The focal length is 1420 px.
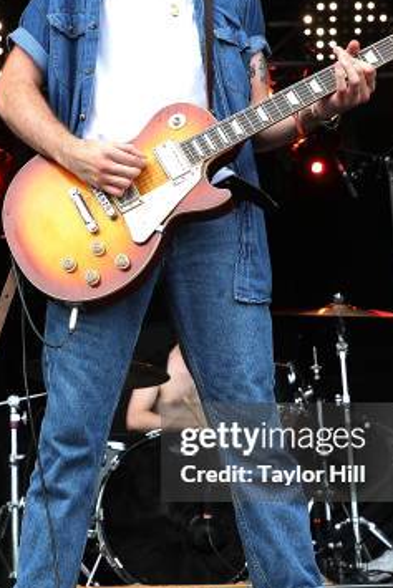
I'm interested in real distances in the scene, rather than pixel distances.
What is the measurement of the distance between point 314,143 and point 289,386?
2.72 metres

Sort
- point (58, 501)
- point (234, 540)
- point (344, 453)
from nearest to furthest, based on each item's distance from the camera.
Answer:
1. point (58, 501)
2. point (234, 540)
3. point (344, 453)

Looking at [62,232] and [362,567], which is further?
[362,567]

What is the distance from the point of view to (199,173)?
10.3 feet

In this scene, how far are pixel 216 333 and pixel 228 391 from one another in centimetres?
13

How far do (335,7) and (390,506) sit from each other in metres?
2.94

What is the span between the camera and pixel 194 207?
3.11 meters

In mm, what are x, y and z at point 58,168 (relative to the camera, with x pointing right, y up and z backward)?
(-309, 283, -3208)

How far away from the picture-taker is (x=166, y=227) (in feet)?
10.2

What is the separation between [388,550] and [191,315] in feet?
14.2

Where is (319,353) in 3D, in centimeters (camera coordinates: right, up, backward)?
(81, -40, -941)

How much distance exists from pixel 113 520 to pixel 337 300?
6.12 ft

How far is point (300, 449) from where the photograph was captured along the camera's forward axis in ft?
23.2

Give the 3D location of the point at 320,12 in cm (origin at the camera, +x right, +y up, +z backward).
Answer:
(73, 166, -835)

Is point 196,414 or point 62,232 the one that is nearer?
point 62,232

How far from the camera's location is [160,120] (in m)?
3.18

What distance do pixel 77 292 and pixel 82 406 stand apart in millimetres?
249

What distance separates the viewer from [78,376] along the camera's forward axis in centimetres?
309

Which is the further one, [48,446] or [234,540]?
[234,540]

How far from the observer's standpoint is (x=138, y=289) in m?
3.14

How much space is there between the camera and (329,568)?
6670 millimetres

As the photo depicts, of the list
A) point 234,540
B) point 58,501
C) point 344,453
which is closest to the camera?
point 58,501

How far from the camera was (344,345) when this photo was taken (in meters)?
7.77
